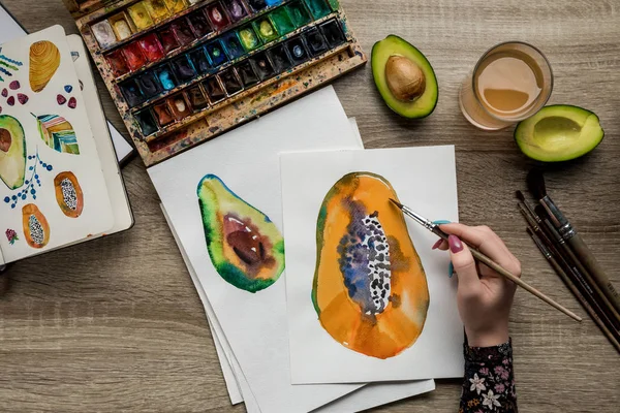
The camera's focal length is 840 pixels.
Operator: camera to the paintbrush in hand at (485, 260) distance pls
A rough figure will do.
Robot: ~71 centimeters.
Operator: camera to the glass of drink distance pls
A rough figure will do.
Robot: ~74 centimeters.
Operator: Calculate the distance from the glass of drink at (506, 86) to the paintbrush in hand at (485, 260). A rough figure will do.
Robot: ~16 centimeters.
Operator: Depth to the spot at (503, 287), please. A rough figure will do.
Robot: ~72 centimeters.
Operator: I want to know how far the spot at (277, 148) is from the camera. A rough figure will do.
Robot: ~76 centimeters.
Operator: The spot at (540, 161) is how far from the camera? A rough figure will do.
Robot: ~76 centimeters.
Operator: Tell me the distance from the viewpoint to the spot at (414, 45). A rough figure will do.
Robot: ~77 centimeters.
